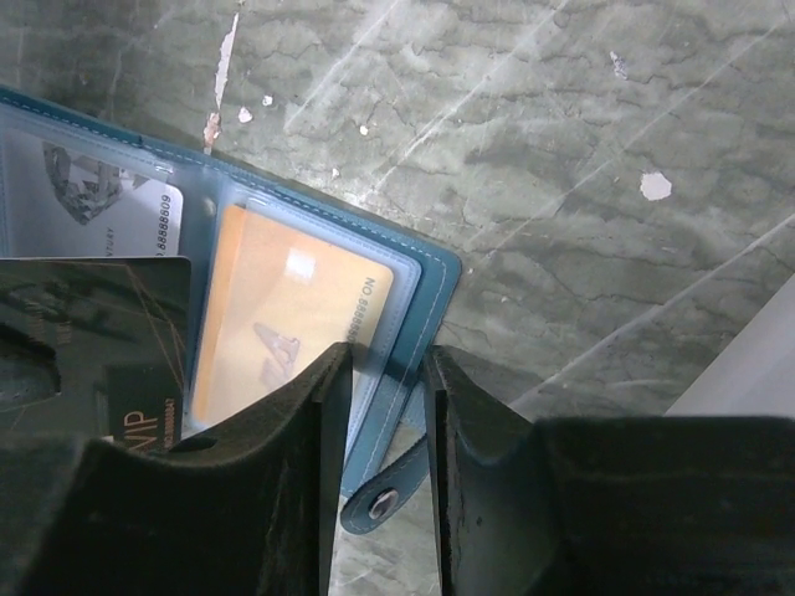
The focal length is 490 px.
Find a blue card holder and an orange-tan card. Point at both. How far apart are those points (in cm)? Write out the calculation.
Blue card holder: pixel (211, 183), depth ≈ 14.3 cm
Orange-tan card: pixel (291, 294), depth ≈ 15.0 cm
Offset in the image plane ≈ 3.9 cm
Depth offset = 15.0 - 14.3 = 0.7 cm
Total distance = √(offset in the image plane² + depth offset²) = √(3.9² + 0.7²) = 4.0 cm
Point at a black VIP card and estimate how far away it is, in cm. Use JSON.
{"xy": [92, 328], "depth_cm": 14.3}
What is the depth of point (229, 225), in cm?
14.6
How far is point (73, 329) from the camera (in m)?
0.140
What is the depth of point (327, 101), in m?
0.131
